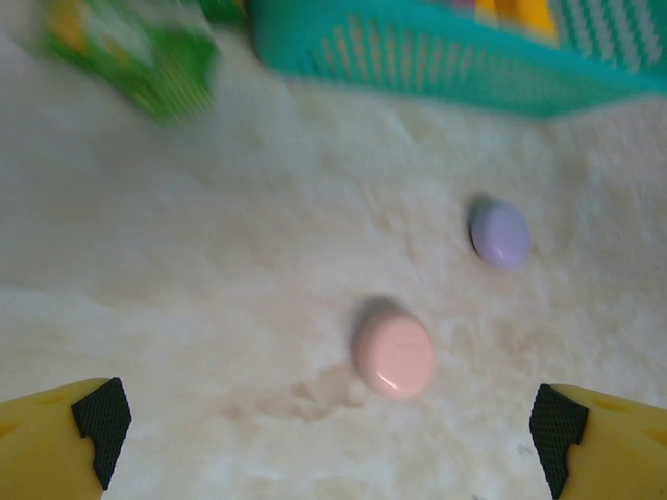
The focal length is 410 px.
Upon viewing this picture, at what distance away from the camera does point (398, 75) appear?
0.250 metres

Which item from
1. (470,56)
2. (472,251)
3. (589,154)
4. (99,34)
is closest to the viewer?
(99,34)

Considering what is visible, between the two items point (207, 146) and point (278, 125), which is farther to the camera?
point (278, 125)

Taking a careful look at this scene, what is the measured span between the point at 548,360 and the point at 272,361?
22.7 centimetres

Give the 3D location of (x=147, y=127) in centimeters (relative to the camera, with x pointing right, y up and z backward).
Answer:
(-9.1, 6.4, -20.7)

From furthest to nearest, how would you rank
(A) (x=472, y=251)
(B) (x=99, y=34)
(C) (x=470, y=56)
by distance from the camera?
(A) (x=472, y=251) → (C) (x=470, y=56) → (B) (x=99, y=34)

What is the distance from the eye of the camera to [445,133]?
1.027ft

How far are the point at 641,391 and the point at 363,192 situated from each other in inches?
12.81

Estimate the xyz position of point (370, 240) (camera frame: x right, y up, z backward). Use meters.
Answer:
(0.028, 0.008, -0.258)

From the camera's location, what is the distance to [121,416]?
0.315ft

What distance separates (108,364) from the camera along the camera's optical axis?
0.582ft

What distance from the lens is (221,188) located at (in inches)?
8.61

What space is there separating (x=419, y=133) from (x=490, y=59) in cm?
8.0

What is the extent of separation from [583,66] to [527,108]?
0.380 ft

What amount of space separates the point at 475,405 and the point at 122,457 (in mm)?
211

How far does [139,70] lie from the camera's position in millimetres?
193

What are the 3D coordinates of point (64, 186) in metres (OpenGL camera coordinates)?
(-0.119, 0.030, -0.183)

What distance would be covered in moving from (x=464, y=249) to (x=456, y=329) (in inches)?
2.32

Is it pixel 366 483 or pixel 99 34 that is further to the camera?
pixel 366 483

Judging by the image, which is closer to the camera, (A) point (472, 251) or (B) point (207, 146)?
(B) point (207, 146)

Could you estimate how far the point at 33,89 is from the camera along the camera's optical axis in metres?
0.186

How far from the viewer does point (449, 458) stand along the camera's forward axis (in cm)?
25.2

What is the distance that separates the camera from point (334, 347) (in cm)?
23.1
